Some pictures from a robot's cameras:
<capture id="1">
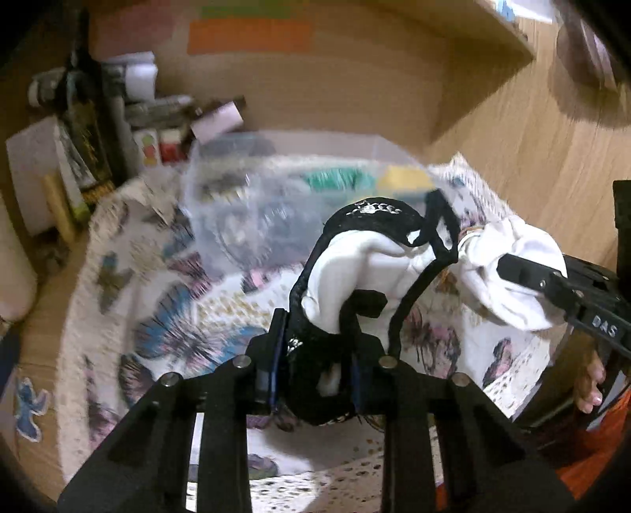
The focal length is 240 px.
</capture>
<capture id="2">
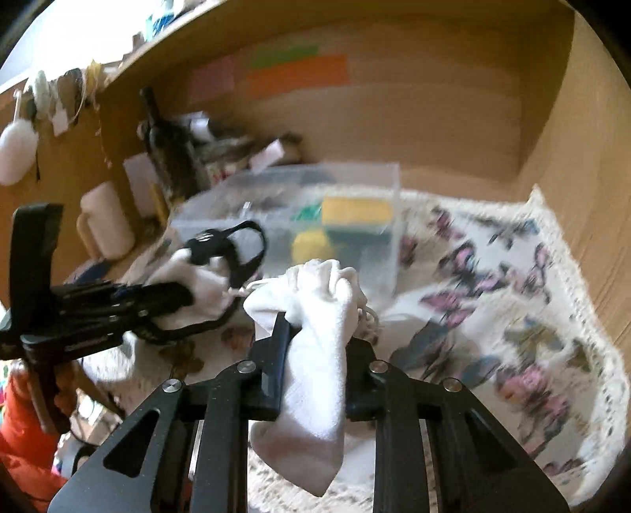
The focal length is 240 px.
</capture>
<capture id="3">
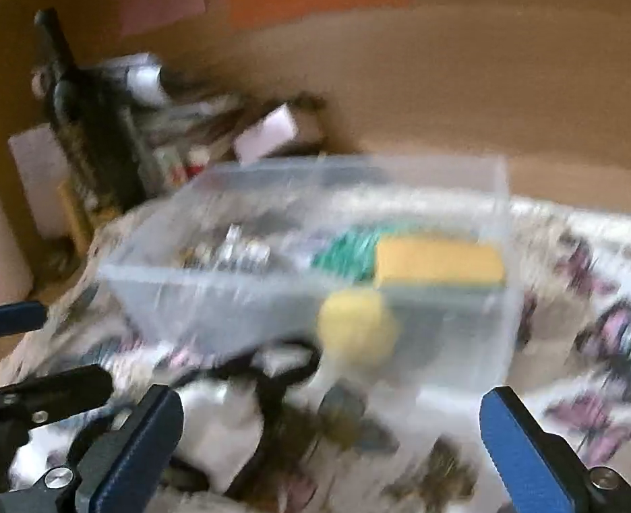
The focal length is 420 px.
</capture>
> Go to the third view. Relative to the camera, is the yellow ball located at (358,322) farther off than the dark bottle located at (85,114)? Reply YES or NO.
NO
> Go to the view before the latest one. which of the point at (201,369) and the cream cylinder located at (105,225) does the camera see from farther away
That's the cream cylinder located at (105,225).
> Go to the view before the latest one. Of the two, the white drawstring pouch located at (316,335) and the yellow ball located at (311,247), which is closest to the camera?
The white drawstring pouch is nearer.
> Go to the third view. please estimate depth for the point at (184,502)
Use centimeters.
14.2cm or so.
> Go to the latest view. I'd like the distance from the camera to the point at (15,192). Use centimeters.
Roughly 41.8cm from the viewpoint.
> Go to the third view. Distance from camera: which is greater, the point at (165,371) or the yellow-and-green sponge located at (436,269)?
The point at (165,371) is the farther one.
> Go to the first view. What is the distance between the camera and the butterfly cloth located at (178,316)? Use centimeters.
About 15.3cm from the camera.
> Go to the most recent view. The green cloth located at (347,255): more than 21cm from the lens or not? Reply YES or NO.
YES
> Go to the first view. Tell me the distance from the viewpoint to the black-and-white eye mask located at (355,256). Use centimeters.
I'd say 11.3cm.
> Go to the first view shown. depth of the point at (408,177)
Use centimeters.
Roughly 22.6cm from the viewpoint.
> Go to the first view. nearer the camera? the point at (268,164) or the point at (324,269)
The point at (324,269) is nearer.
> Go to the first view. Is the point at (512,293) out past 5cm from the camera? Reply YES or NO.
YES
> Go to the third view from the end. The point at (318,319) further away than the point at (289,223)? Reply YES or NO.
NO
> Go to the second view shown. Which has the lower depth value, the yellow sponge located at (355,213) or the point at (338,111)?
Should be the yellow sponge located at (355,213).
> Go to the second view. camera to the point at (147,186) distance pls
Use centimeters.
Looks like 42.8cm.
